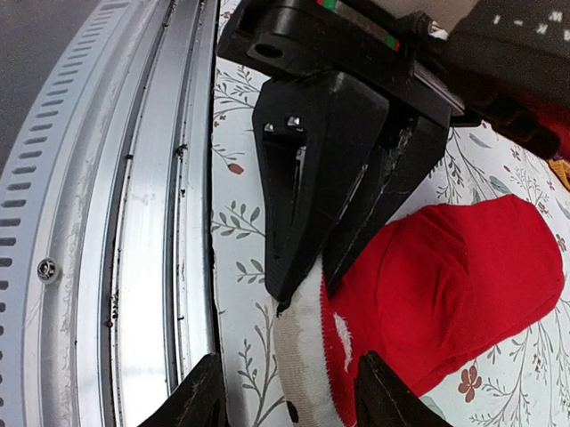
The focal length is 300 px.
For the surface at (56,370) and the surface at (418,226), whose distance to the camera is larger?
surface at (418,226)
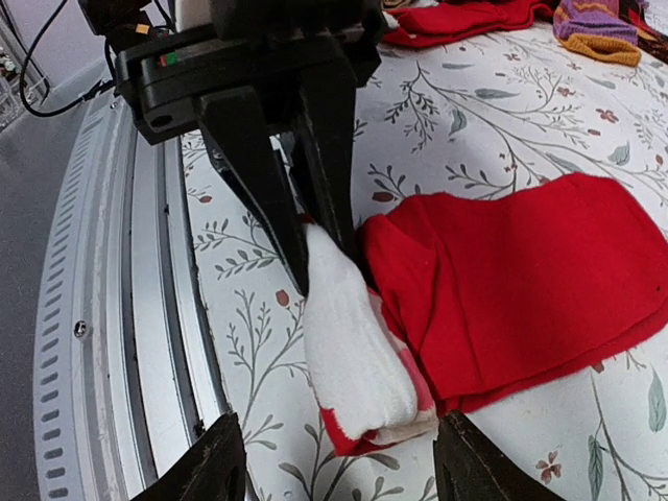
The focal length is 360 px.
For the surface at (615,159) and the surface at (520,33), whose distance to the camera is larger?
surface at (520,33)
